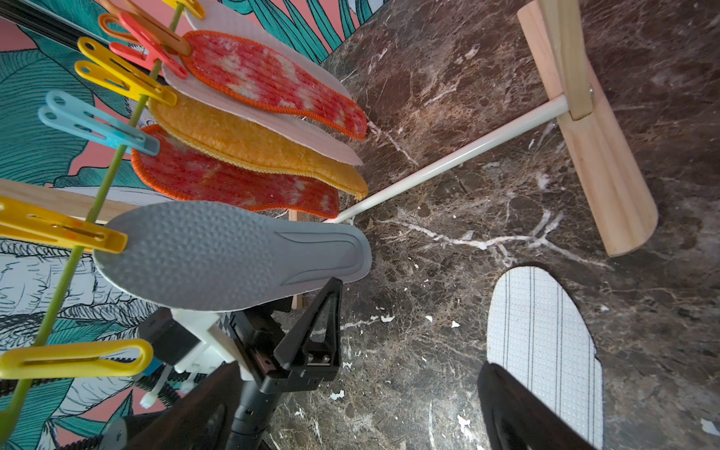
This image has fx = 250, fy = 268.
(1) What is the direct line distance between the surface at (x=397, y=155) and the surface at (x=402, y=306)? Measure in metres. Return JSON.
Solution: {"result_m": 0.184}
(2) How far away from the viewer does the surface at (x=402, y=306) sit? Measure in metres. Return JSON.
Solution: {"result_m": 0.299}
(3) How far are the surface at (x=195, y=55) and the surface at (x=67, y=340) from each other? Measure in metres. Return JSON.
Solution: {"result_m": 0.655}
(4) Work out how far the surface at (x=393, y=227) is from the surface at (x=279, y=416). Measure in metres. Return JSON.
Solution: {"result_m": 0.378}
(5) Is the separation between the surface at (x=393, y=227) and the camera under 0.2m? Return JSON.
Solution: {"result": false}
